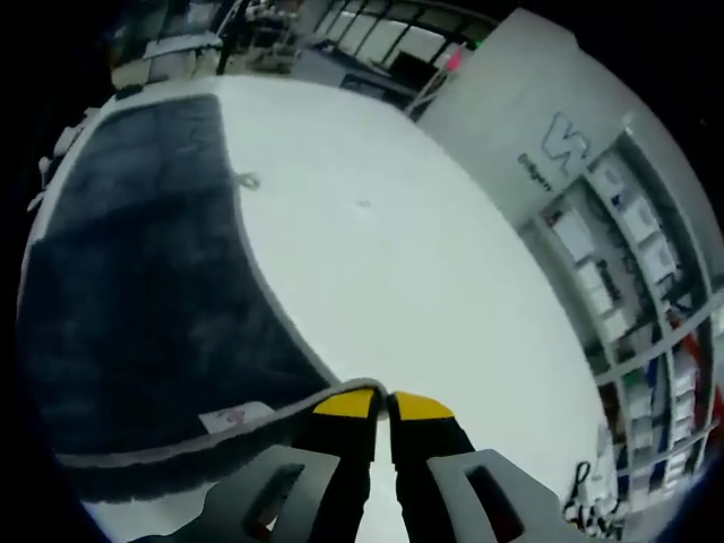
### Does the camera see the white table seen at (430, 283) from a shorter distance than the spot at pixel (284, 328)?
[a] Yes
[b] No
b

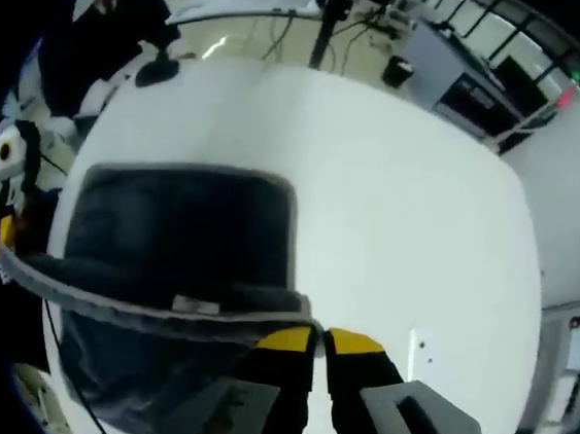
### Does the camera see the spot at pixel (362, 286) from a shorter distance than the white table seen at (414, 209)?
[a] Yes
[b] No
a

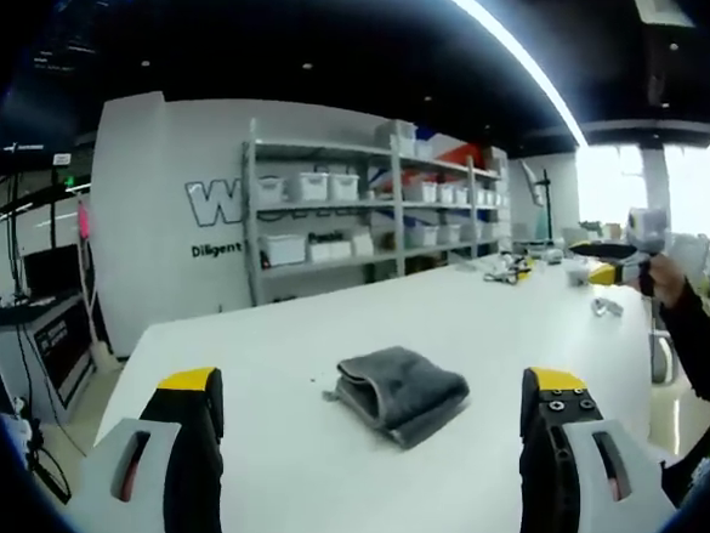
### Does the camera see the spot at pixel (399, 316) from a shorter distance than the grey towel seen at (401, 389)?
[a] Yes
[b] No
b

